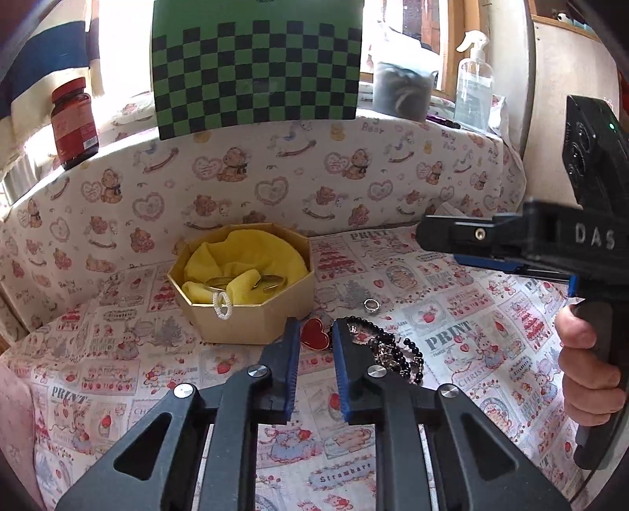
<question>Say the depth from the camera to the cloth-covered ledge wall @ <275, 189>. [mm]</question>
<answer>244</answer>
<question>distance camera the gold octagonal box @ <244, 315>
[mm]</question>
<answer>152</answer>
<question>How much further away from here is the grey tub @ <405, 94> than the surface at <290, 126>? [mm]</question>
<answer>32</answer>
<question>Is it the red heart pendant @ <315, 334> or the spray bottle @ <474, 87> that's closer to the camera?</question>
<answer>red heart pendant</answer>
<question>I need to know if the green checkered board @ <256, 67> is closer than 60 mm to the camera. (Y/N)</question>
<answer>N</answer>
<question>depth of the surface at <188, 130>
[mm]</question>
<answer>154</answer>
